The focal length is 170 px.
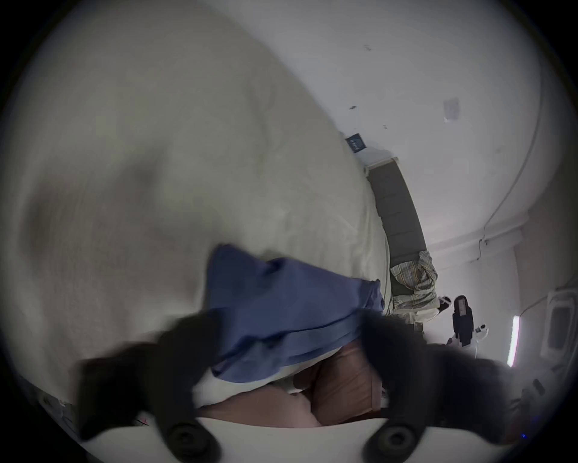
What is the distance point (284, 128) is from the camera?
32.3 cm

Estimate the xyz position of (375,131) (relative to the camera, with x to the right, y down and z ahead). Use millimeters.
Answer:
(656, -769, 1060)

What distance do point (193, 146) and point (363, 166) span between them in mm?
1497

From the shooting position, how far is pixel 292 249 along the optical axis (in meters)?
0.251

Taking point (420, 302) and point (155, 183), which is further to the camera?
point (420, 302)

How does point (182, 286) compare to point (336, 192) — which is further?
point (336, 192)

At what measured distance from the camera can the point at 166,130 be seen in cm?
12.5

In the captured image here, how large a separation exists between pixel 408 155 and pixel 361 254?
4.361 ft

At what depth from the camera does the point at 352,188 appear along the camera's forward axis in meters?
0.678

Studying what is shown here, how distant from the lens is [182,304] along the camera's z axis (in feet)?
0.380

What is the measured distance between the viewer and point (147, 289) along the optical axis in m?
0.096

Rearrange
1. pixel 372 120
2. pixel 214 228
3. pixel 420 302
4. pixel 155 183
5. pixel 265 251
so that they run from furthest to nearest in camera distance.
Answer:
pixel 372 120 > pixel 420 302 > pixel 265 251 > pixel 214 228 > pixel 155 183

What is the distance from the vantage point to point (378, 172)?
50.04 inches

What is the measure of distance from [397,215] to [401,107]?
794 millimetres

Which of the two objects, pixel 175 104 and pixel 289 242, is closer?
pixel 175 104

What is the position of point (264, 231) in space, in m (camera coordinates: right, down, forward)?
(-0.031, -0.001, 0.213)

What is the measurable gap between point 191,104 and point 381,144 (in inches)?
57.49

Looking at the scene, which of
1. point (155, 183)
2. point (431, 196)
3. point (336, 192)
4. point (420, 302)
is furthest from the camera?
point (431, 196)

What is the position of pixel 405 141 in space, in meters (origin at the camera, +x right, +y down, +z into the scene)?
(0.971, -0.759, 1.089)

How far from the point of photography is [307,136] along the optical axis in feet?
1.370

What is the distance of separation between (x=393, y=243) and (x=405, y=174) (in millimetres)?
923

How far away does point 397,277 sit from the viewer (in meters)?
0.918

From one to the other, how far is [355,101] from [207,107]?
3.640 ft
